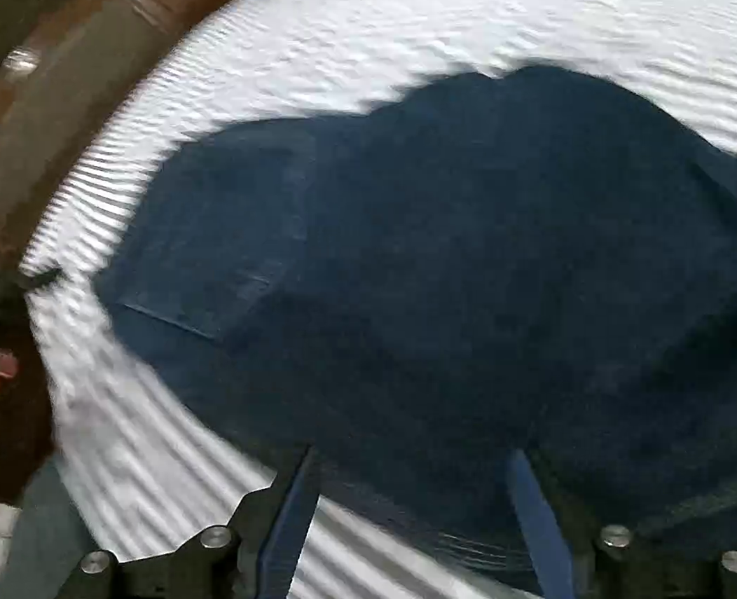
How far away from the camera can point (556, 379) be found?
0.479 feet

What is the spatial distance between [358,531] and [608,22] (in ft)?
1.334

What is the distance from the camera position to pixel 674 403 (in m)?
0.120

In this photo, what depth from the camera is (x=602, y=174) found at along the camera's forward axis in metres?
0.165

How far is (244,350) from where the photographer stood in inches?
9.04

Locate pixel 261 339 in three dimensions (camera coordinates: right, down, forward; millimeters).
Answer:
(-58, 21, 227)

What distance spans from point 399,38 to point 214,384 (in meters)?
0.375

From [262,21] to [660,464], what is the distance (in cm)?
97.8

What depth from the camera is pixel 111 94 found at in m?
0.862

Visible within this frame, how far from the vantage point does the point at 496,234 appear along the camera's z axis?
0.603ft

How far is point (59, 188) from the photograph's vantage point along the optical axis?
84.2cm

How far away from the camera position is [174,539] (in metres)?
0.200

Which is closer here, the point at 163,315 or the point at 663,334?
the point at 663,334

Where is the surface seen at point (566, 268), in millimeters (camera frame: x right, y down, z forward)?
(81, -14, 163)

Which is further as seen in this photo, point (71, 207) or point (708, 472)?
point (71, 207)

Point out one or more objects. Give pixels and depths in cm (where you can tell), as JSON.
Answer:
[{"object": "jeans", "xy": [487, 287], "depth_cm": 17.7}, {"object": "brown wooden headboard", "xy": [66, 77]}]

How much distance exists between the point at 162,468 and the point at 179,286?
132mm
